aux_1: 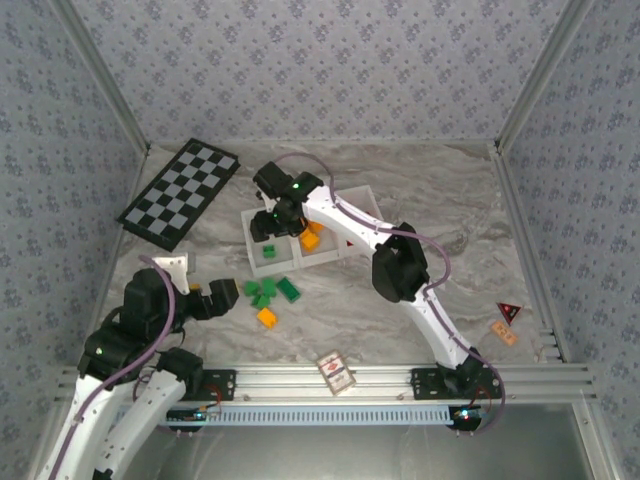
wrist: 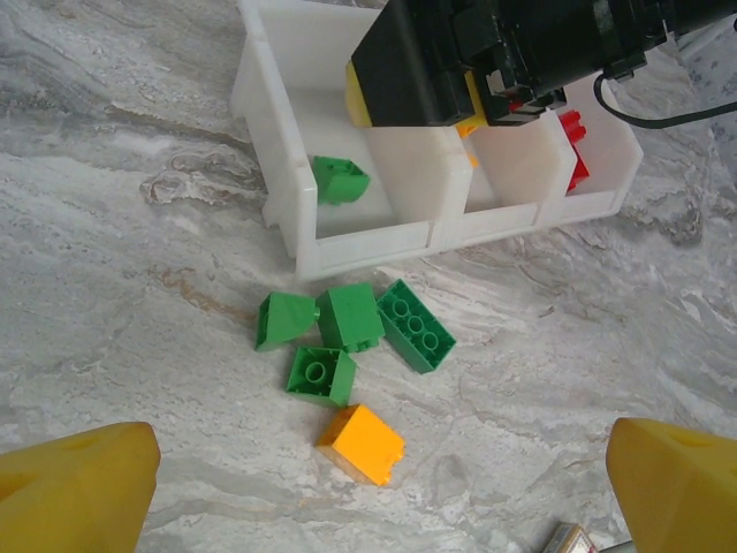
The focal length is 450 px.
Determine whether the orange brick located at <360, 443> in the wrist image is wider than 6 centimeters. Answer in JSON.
{"estimate": false}
